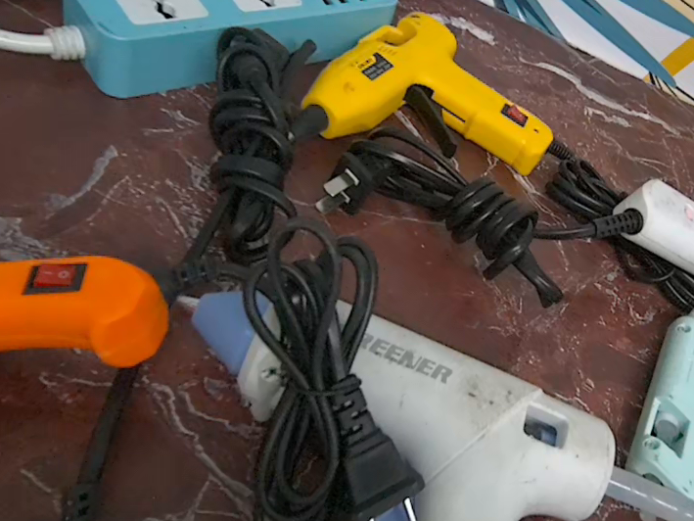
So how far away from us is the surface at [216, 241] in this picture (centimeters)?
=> 29.9 centimeters
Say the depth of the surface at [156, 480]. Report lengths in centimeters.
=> 24.6 centimeters
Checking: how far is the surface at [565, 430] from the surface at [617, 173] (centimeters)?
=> 21.4 centimeters
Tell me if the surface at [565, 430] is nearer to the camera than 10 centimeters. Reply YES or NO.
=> NO
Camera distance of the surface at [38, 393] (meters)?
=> 0.256 meters
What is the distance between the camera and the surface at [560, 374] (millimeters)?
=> 304 millimeters
